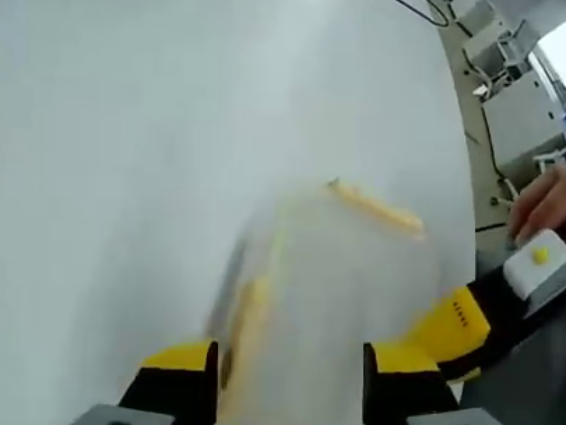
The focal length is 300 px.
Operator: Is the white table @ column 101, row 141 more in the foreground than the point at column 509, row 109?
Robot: yes
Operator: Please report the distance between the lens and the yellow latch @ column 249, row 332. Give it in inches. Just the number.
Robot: 6.9
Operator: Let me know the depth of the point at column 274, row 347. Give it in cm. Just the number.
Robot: 18.1
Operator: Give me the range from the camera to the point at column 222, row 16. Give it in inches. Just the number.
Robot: 10.0
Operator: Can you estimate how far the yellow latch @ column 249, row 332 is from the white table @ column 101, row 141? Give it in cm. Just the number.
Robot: 16.2
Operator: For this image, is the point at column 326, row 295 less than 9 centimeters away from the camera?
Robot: no
